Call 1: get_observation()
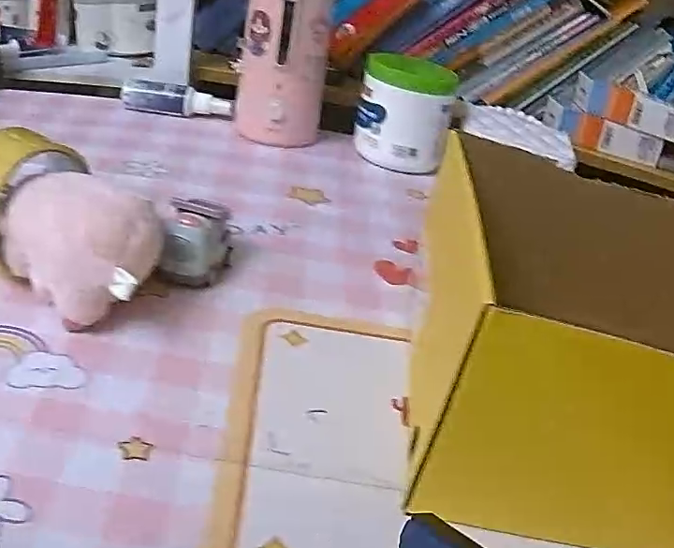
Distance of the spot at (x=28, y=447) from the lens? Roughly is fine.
12 inches
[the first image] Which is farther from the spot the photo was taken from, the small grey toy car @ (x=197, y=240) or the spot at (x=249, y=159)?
the spot at (x=249, y=159)
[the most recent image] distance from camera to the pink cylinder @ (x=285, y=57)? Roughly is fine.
26 inches
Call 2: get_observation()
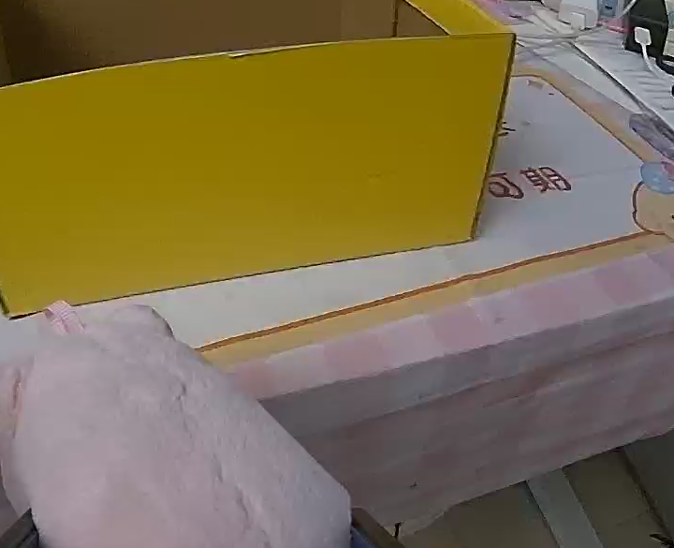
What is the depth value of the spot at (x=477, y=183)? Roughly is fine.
14 inches
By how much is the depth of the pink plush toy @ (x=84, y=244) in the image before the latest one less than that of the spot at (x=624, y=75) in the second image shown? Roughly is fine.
8 inches
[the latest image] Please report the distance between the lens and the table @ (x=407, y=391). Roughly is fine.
13 inches
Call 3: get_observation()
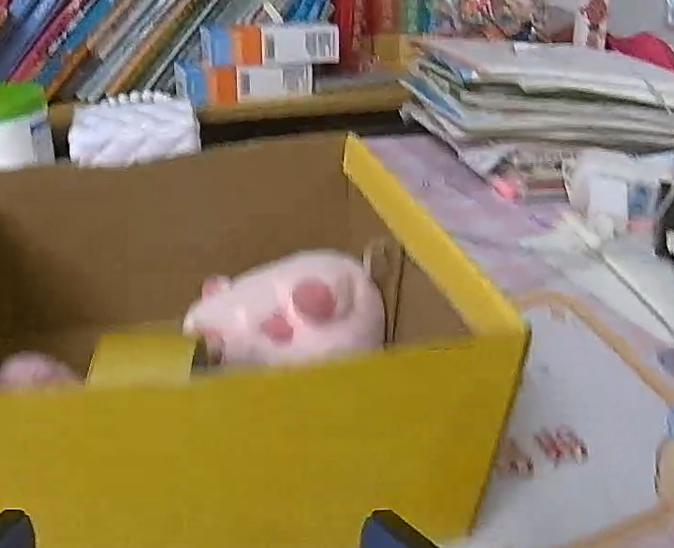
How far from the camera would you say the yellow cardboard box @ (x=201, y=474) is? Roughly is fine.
10 inches
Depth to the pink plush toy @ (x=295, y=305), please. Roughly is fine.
14 inches
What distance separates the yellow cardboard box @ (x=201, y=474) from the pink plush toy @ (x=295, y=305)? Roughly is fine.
5 inches
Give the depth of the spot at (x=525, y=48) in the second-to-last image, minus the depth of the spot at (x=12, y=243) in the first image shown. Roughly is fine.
8 inches
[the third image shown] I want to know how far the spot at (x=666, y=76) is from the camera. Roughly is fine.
27 inches
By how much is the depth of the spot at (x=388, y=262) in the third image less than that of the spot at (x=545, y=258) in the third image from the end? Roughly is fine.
4 inches
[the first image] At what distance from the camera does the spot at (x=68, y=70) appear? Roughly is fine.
33 inches
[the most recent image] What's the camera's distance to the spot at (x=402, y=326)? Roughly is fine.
15 inches
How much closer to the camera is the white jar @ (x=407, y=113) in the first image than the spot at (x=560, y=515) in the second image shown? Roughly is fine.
16 inches
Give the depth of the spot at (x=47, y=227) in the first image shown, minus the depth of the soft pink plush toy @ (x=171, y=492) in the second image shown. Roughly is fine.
10 inches
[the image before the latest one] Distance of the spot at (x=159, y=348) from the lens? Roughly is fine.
5 inches
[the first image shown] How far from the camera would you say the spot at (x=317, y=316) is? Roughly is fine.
18 inches
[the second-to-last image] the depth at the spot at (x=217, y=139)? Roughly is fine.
11 inches
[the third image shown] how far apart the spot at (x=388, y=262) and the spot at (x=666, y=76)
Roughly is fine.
20 inches
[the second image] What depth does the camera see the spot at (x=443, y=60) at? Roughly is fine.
12 inches
